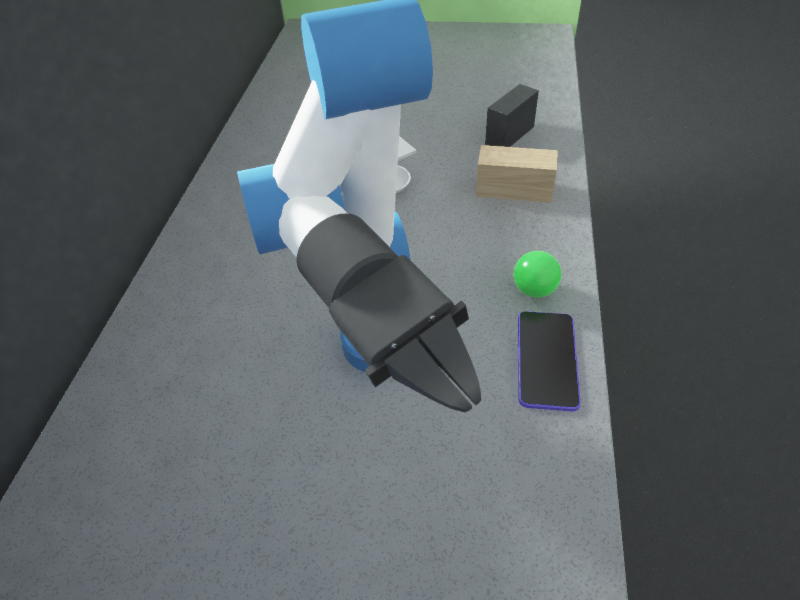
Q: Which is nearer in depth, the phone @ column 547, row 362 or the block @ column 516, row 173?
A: The phone.
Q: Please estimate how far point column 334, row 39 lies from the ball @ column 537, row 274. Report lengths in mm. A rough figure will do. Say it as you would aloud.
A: Five hundred six millimetres.
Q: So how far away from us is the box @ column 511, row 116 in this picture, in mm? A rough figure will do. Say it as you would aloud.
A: One thousand ninety-nine millimetres.
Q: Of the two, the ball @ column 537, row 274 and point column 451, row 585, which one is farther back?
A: The ball @ column 537, row 274.
